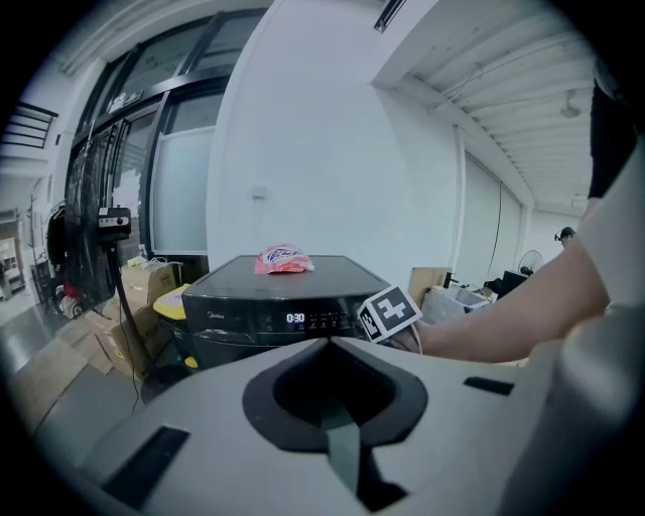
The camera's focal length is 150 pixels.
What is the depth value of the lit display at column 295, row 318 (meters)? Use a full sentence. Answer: Looking through the camera, the lit display at column 295, row 318 is about 0.348m away.
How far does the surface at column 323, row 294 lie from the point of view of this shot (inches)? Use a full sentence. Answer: From where the picture was taken, the surface at column 323, row 294 is about 14.3in away.
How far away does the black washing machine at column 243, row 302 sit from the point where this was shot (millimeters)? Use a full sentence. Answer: From the lens, the black washing machine at column 243, row 302 is about 318mm away.
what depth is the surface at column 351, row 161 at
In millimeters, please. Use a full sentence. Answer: The surface at column 351, row 161 lies at roughly 994mm from the camera.
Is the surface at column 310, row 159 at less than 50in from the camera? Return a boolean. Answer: True
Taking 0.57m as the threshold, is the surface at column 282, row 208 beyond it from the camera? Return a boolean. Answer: True
